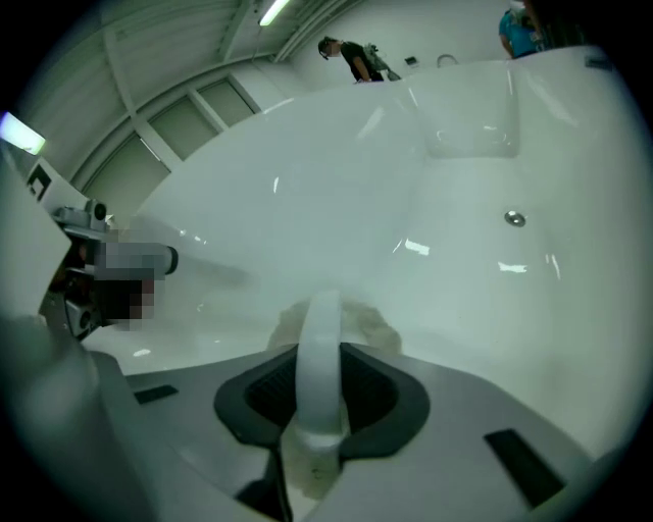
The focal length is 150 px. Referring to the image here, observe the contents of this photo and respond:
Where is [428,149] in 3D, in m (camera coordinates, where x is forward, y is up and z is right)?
(0.607, 0.619, 0.529)

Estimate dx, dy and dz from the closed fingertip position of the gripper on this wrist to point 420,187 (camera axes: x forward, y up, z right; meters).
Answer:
(0.425, 0.380, 0.390)

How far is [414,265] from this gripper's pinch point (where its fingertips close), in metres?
0.357

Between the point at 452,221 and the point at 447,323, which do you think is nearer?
the point at 447,323

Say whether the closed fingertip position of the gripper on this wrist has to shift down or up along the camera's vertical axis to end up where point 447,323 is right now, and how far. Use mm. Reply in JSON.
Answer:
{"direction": "down", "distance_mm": 61}

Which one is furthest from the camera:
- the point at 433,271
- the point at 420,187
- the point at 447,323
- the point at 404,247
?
the point at 420,187

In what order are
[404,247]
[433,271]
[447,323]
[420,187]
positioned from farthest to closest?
[420,187] → [404,247] → [433,271] → [447,323]

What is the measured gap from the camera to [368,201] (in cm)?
40.6

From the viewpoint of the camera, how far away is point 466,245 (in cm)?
31.5

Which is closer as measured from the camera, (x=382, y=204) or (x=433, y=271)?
(x=433, y=271)

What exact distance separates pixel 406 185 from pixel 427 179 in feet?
0.489

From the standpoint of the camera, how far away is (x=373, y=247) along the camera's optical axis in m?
0.408

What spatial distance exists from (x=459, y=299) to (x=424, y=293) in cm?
7.8

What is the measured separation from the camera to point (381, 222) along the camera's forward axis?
0.426m

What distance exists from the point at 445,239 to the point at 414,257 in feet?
0.345

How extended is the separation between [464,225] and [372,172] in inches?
12.17

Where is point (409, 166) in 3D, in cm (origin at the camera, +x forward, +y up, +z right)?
(54.0, 42.6, 35.0)

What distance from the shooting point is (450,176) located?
1.565 feet

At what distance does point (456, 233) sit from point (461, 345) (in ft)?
0.957

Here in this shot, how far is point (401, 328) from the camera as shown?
29.9cm

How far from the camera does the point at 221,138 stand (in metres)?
0.191

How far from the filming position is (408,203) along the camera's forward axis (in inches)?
19.09

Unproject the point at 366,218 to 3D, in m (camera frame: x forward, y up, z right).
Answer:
(0.406, 0.133, 0.109)

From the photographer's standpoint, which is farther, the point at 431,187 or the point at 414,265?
the point at 431,187

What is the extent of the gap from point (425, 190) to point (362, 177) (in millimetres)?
316

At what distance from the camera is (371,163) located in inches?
16.02
